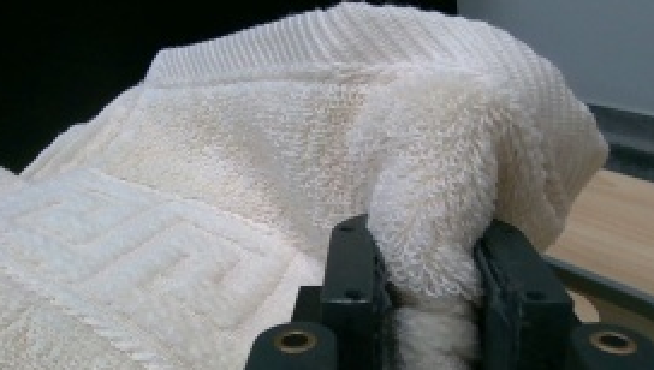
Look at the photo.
Please verify whether the lens is less than 10 cm from the towel at (433, 212).

yes

Tell me the distance from the camera to pixel (73, 99). [cm]

About 86.2 cm from the camera.

With pixel (246, 121) as zero, what's the depth of pixel (563, 66)? [cm]

123.0 cm behind.

What's nearer the camera in this picture, pixel (280, 351) or pixel (176, 275)?

Pixel (280, 351).

